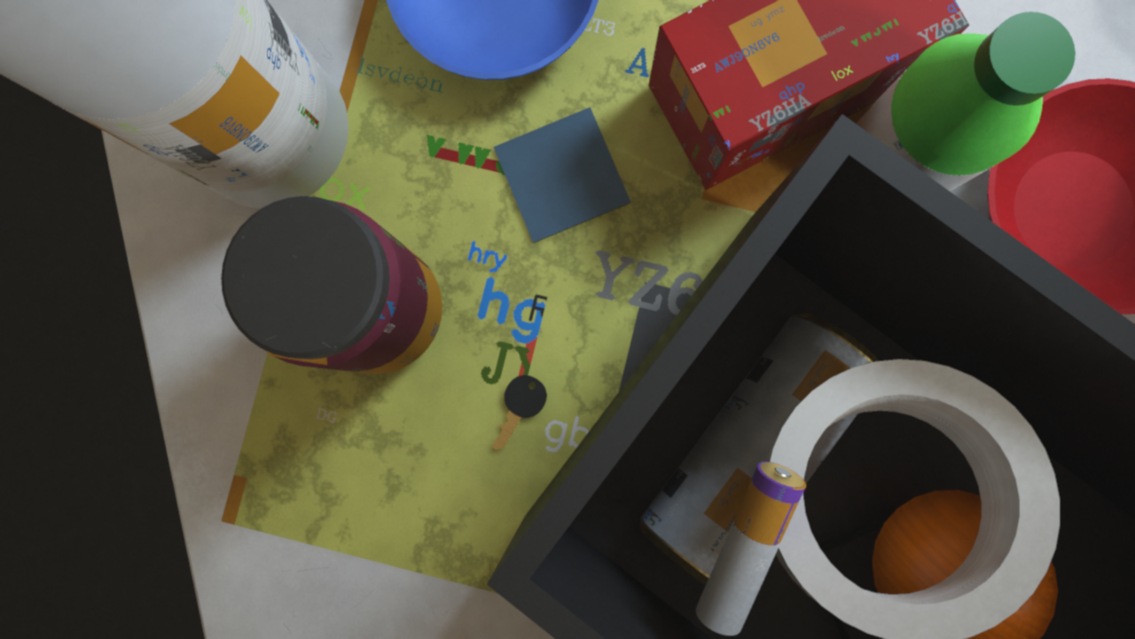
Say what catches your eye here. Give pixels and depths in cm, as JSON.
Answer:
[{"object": "box", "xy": [782, 70], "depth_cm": 39.8}, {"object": "jar", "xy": [329, 288], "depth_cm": 34.3}]

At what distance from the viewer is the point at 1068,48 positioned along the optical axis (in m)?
0.312

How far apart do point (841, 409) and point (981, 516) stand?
3.69 inches

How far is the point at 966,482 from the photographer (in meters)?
0.454

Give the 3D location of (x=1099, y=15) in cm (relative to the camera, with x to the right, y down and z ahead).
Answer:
(28.9, -16.5, 47.7)

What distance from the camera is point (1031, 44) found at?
1.026 feet

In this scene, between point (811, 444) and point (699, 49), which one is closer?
point (811, 444)

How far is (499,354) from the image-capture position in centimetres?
46.9

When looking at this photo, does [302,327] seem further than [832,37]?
No

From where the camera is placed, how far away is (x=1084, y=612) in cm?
44.7

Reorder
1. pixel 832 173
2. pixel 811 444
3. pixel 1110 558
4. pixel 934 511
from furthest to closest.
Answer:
1. pixel 1110 558
2. pixel 934 511
3. pixel 811 444
4. pixel 832 173

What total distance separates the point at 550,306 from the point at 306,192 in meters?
0.145

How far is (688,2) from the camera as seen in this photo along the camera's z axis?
0.484m

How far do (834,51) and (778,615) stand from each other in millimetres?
278

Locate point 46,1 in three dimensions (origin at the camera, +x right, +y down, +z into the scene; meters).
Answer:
(-0.146, -0.089, 0.247)

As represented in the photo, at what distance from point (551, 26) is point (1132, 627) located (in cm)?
43.3

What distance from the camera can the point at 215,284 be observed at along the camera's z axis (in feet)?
1.564

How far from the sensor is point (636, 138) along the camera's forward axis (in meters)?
0.478
